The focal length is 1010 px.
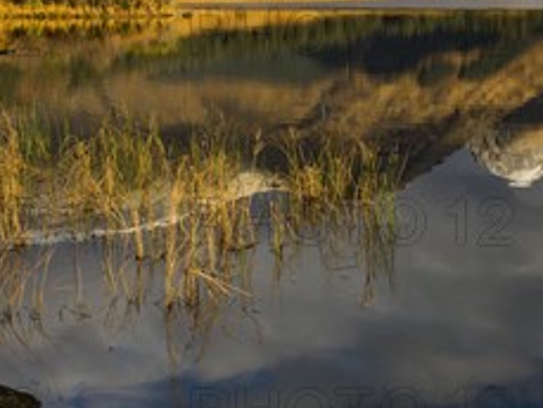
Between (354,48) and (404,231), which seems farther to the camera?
(354,48)

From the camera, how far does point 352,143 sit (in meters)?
33.3

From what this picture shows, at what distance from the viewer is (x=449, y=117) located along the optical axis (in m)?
39.3

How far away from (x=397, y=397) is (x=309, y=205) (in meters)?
10.7

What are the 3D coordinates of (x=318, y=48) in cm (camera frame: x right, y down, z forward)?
(334, -1107, 7185)

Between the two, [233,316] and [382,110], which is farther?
[382,110]

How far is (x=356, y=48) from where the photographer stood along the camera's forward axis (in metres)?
71.9

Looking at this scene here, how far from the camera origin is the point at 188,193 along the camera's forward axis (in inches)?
958

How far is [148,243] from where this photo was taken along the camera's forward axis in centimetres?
2050

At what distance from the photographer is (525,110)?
40.6 m

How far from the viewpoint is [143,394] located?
1374 cm

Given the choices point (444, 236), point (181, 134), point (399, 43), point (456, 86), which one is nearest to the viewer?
point (444, 236)

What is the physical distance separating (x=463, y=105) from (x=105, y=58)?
1112 inches

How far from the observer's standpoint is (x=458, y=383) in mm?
13494

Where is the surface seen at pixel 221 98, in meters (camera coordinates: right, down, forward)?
(-2.16, -4.67, 45.08)

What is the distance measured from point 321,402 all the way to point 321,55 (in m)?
54.5

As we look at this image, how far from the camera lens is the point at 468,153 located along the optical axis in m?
31.7

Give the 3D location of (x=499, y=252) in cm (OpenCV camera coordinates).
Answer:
(454, 99, 1998)

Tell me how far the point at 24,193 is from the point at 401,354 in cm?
1193

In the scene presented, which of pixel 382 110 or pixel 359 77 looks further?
pixel 359 77

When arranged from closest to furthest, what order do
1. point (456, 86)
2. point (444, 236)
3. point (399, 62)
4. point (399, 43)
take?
point (444, 236), point (456, 86), point (399, 62), point (399, 43)

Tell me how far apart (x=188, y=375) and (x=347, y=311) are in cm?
338

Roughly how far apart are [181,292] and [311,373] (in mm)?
4092
